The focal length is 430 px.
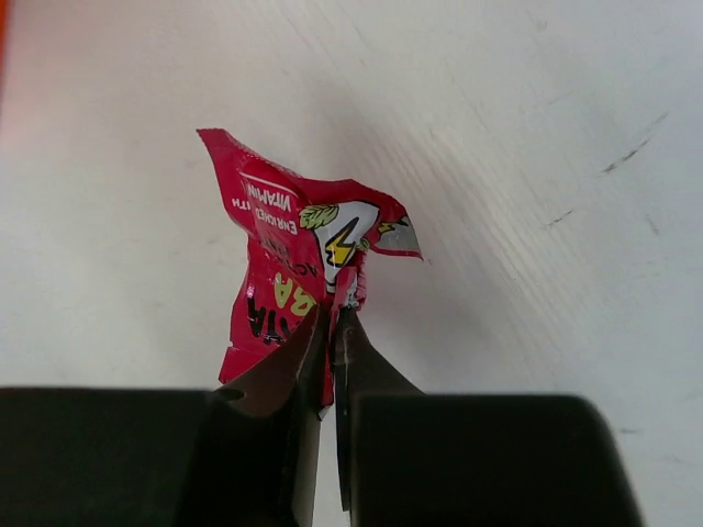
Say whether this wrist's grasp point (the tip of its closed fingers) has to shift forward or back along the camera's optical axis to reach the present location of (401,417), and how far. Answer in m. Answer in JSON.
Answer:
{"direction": "back", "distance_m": 0.117}

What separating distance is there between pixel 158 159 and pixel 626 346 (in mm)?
248

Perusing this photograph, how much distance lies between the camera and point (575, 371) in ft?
0.67

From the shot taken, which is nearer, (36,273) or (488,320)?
(488,320)

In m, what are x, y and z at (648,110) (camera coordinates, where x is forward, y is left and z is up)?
(0.183, -0.128, 0.069)

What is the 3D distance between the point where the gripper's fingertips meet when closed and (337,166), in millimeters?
89

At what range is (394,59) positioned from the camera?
0.647 feet

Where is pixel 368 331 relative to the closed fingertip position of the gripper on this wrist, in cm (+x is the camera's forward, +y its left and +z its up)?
(6.8, -1.5, -1.4)

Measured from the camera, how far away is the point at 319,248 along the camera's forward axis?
123mm

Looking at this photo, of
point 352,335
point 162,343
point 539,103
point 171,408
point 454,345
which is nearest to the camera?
point 171,408

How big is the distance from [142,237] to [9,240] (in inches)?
3.40

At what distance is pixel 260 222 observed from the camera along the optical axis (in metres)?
0.14

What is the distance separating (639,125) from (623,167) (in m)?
0.02

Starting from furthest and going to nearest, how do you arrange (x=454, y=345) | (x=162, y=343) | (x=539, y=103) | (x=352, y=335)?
(x=162, y=343) → (x=454, y=345) → (x=539, y=103) → (x=352, y=335)

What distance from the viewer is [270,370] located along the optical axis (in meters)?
0.09

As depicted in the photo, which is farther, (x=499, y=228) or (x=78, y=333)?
(x=78, y=333)

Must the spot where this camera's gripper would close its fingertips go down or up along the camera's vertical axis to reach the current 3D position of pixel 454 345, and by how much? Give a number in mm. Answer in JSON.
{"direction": "down", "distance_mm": 20}

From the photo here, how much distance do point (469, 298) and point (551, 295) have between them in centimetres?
3.8

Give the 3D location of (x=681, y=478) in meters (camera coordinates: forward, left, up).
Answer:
(0.202, -0.156, -0.099)

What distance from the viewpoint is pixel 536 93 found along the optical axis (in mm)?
189

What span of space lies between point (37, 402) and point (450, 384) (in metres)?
0.20

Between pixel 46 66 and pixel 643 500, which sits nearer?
pixel 643 500

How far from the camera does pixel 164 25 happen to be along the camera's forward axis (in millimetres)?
213

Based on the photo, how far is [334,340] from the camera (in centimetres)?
11.7

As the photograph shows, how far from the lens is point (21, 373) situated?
0.26 meters

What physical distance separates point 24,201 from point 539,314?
28.3 cm

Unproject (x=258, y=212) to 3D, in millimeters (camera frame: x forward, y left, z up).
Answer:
(134, 29, 18)
